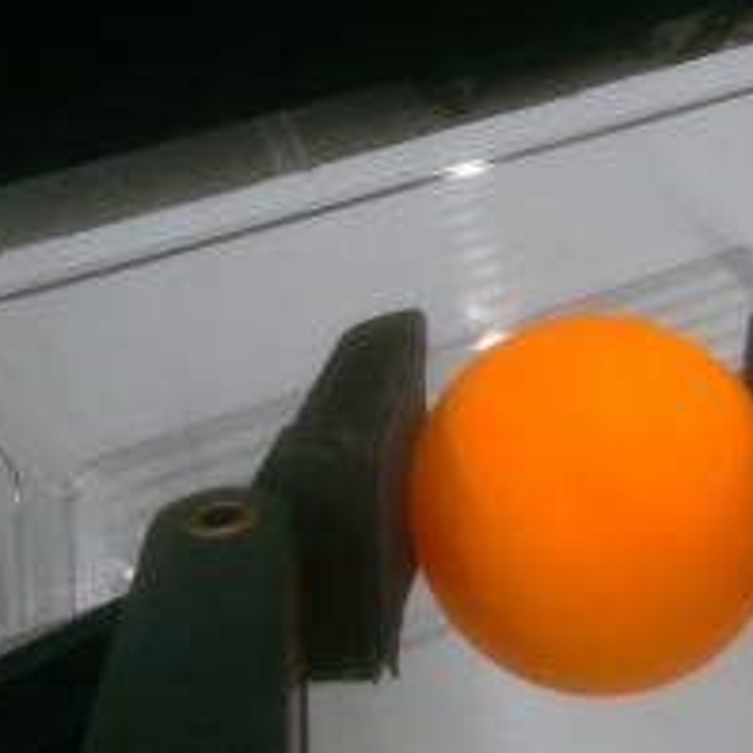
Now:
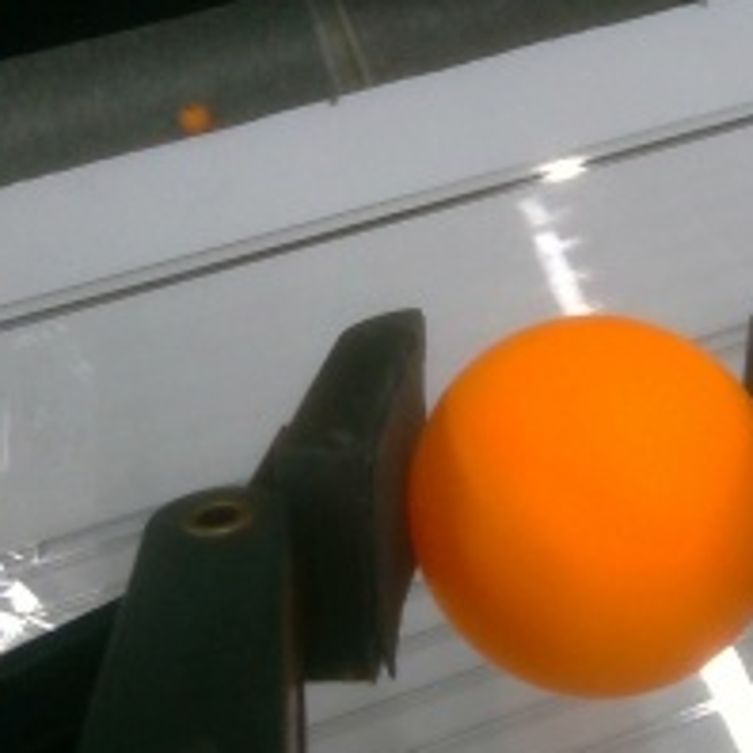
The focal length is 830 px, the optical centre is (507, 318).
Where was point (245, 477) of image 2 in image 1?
[260, 403]
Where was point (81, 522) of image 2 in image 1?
[145, 439]
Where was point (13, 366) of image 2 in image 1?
[94, 341]
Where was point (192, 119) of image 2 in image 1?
hidden
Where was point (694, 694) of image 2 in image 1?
hidden
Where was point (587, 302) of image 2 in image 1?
[492, 286]
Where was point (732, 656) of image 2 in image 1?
hidden
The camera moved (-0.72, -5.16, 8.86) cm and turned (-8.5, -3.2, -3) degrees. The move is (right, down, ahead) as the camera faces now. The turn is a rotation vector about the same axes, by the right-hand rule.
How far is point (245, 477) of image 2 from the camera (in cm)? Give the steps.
Match in image 1: (260, 403)
Lens distortion: small
Without the rotation = (260, 403) rotated by (8.5, 3.2, 3) degrees = (310, 268)
Disparity in y = 268 − 477 = -209 px
Pixels from centre = 268 − 318 = -50 px
Depth = (focal length × move down − pixels from centre × move ahead) ÷ disparity = (830 × (-5.16) − (-50) × 8.86) ÷ (-209) = (-4282.8 − (-443)) ÷ (-209) = -3839.8 ÷ (-209) = 18.4 cm
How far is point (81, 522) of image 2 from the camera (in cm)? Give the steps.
Match in image 1: (145, 439)
Lens distortion: small
Without the rotation = (145, 439) rotated by (8.5, 3.2, 3) degrees = (199, 296)
Disparity in y = 296 − 522 = -226 px
Pixels from centre = 296 − 318 = -22 px
Depth = (focal length × move down − pixels from centre × move ahead) ÷ disparity = (830 × (-5.16) − (-22) × 8.86) ÷ (-226) = (-4282.8 − (-194.92)) ÷ (-226) = -4087.88 ÷ (-226) = 18.1 cm
